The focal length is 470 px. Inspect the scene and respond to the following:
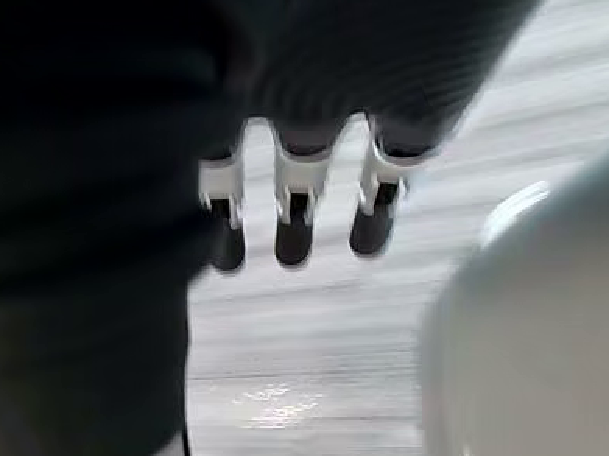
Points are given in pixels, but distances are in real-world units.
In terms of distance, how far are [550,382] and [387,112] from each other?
14.8cm

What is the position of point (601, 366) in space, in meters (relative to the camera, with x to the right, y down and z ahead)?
(0.109, 0.052, 0.178)

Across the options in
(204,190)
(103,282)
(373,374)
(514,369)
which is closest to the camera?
(103,282)

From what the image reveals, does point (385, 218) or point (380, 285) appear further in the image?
point (380, 285)

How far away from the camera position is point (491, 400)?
0.205 meters

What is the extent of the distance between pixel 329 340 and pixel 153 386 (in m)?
0.558

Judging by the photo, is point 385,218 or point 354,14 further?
point 385,218

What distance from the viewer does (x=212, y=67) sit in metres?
0.060

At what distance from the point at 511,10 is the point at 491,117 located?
1.957 feet

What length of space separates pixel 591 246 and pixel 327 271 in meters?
0.452

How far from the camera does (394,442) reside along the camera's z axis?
1.748ft

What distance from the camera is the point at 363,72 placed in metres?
0.083

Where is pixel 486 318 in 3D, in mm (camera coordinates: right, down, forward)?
(80, 40, 211)

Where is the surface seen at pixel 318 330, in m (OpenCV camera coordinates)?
(0.019, 0.136, 0.611)

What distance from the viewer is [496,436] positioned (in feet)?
0.668

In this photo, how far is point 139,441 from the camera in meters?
0.058

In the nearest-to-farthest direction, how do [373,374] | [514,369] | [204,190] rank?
[204,190] → [514,369] → [373,374]

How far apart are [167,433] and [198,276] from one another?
0.92 inches

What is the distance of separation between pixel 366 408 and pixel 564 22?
1.726ft

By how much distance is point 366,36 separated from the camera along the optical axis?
0.075 m

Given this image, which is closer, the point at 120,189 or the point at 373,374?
the point at 120,189

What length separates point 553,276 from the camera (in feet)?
0.646

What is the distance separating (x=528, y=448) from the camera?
0.194 metres
